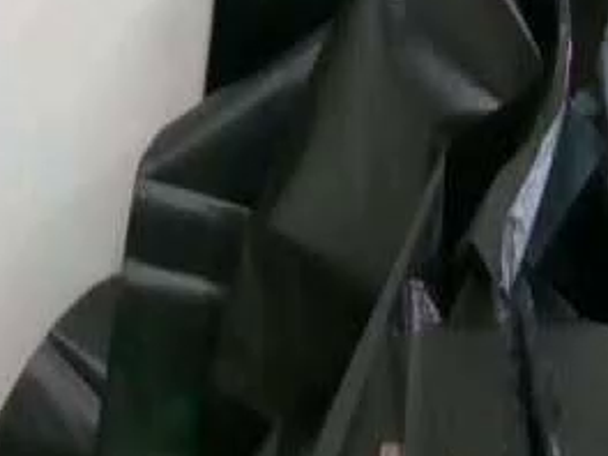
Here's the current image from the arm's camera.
**Question:** For this image, is point <107, 42> less than 0.2 m away from the camera? Answer yes or no.
**Answer:** No.

**Question:** farther from camera: point <70, 54> or point <560, 351>?
**Answer:** Point <70, 54>.

**Question:** what is distance between point <560, 351> and point <120, 157>
Report lengths in metres.
**Answer:** 0.217 m.

**Question:** What's the distance to point <17, 24> from the camera position? Report lengths in metres.
**Answer:** 0.274 m.

**Question:** Between point <74, 116> and point <470, 12>, which is further from where the shot was taken?
**Answer:** Point <74, 116>.

**Question:** Could you estimate how far point <120, 157> is from the camera? Report lengths in metres.
**Answer:** 0.297 m.

